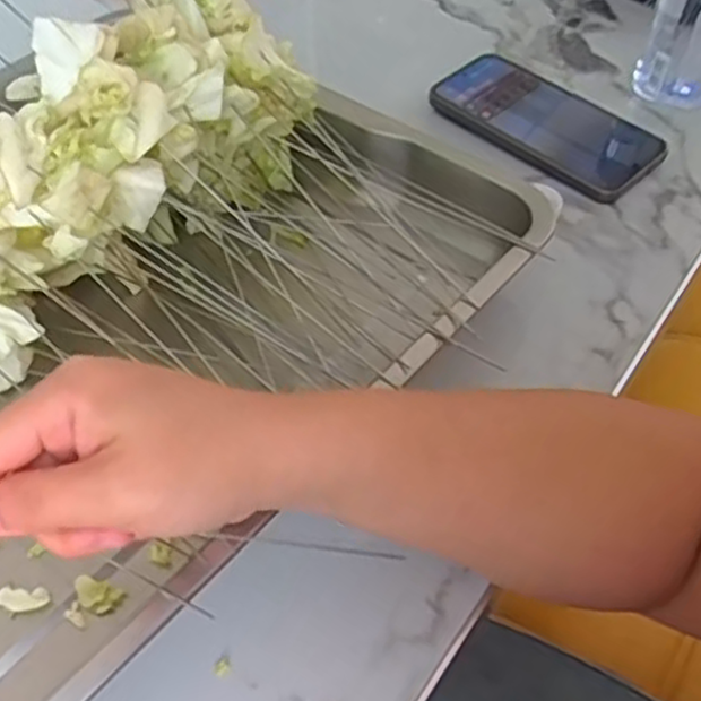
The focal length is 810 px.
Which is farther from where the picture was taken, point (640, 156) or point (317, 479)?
point (640, 156)

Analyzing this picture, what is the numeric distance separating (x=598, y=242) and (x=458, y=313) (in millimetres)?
158

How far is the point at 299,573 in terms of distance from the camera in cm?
37.3

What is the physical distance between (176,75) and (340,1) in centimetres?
38.7

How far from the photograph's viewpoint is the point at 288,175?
519 mm

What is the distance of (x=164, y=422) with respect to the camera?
0.900 feet

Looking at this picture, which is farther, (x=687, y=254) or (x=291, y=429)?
(x=687, y=254)

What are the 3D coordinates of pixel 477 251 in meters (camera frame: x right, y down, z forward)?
(0.078, -0.062, 0.506)

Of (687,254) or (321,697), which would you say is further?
(687,254)

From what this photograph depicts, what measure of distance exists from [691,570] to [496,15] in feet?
1.724

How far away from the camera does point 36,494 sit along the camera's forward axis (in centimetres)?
26.6

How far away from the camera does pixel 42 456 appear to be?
284 millimetres

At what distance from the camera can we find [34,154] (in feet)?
1.269

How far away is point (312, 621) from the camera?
0.365 metres

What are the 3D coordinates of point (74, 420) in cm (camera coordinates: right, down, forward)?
(-9.6, 2.4, 27.3)

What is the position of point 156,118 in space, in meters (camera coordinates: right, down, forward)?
(-0.101, -0.121, 0.411)

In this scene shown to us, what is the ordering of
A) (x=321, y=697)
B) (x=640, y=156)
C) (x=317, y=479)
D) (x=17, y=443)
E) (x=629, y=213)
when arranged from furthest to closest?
(x=640, y=156)
(x=629, y=213)
(x=321, y=697)
(x=317, y=479)
(x=17, y=443)

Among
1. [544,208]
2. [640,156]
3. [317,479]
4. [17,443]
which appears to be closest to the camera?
[17,443]

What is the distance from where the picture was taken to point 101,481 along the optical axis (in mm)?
263

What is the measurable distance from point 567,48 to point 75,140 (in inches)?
17.60

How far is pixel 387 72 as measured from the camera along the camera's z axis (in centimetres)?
79.9

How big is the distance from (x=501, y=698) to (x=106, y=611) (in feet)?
0.936

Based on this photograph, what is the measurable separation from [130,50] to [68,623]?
0.300 meters
